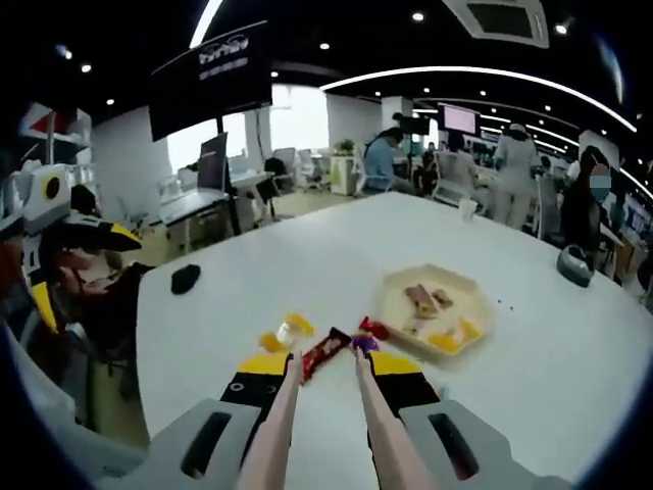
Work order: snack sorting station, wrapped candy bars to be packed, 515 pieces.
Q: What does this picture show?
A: A gripper reaches over a white table with wrapped snacks and a tray on it, in a busy office with people in the background.
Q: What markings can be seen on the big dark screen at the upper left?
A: It has pale lettering on a dark background.
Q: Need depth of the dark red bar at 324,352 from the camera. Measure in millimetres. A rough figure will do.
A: 269 millimeters
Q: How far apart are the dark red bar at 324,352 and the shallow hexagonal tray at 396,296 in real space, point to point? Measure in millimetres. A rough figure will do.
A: 171 millimeters
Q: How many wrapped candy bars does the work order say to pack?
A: 515 pieces
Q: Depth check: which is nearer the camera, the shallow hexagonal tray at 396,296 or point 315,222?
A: the shallow hexagonal tray at 396,296
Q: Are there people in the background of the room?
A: Yes, several people.
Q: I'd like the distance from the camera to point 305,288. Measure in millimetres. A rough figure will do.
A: 417 millimeters
